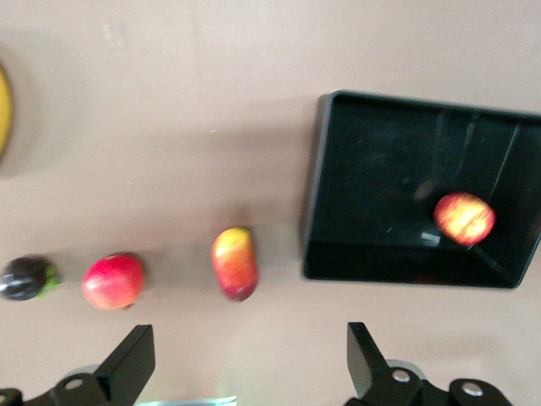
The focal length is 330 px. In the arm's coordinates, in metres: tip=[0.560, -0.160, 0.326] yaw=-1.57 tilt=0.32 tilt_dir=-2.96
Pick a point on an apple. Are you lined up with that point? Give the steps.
Apple: at (462, 216)
Spot straight below the gripper: (251, 159)
Error right in the image ≈ 0.294 m
Error up in the image ≈ -0.075 m
Image right, in the arm's axes = (cos(yaw), sin(yaw)) = (cos(-1.57), sin(-1.57)) = (0.001, -1.000)
Image up, in the arm's axes = (-sin(yaw), cos(yaw)) = (1.000, 0.001)
Move = error right * image right + error up * image up = 0.294 * (0.001, -1.000) + (-0.075) * (1.000, 0.001) = (-0.075, -0.294) m
Target = tip + move = (0.560, -0.160) + (-0.075, -0.294) = (0.485, -0.454) m
Length of the move = sqrt((-0.075)^2 + (-0.294)^2) = 0.303 m
Lined up (within 0.02 m)? 0.303 >= 0.02, so no
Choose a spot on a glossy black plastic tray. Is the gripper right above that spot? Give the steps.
Glossy black plastic tray: at (390, 156)
Spot straight below the gripper: (251, 159)
Error right in the image ≈ 0.204 m
Error up in the image ≈ -0.002 m
Image right, in the arm's axes = (cos(yaw), sin(yaw)) = (cos(-1.57), sin(-1.57)) = (0.001, -1.000)
Image up, in the arm's axes = (-sin(yaw), cos(yaw)) = (1.000, 0.001)
Move = error right * image right + error up * image up = 0.204 * (0.001, -1.000) + (-0.002) * (1.000, 0.001) = (-0.002, -0.204) m
Target = tip + move = (0.560, -0.160) + (-0.002, -0.204) = (0.558, -0.364) m
Length of the move = sqrt((-0.002)^2 + (-0.204)^2) = 0.204 m
Lined up (within 0.02 m)? 0.204 >= 0.02, so no
